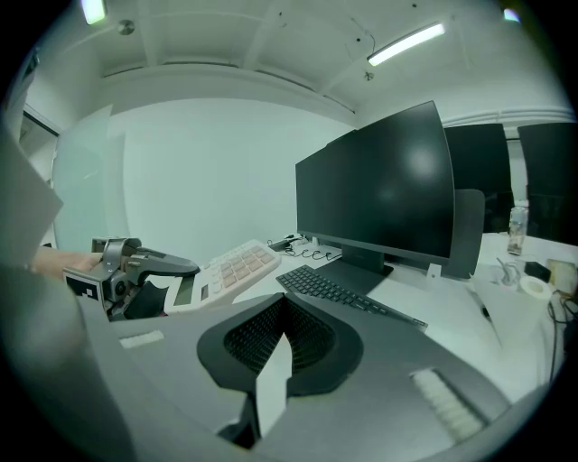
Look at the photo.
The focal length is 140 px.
Which is at less depth: the calculator at column 229, row 268 or the point at column 351, row 252? Tell me briefly.
Answer:
I'd say the calculator at column 229, row 268.
Tell me how far into the scene the point at column 408, row 194 sits, measured from the camera. [mm] Tell me briefly.
Answer:
That's 211mm.
Compute the depth of the point at column 209, row 242 in camera coordinates. [mm] Tell me briefly.
Answer:
Looks like 1202mm.
How far is the point at column 413, row 246 from me, looking through this camera? [mm] Tell me briefly.
Answer:
That's 211mm.
How far are the point at column 397, row 296 and the calculator at column 229, row 268 from each other? [mm] Tell me briefly.
Answer:
Around 376mm.
What's the z-distance of the point at column 367, row 236 from the camera? [mm] Tell me briefly.
Answer:
308mm, roughly.
which one closer to camera, the point at column 338, row 208 or the point at column 397, row 296? Tell me briefly.
Answer:
The point at column 397, row 296 sits closer.
In three-dimensional space, how far apart are the point at column 351, row 252 and the point at column 408, row 194? [mm] Tell me briefly.
Answer:
About 281mm.
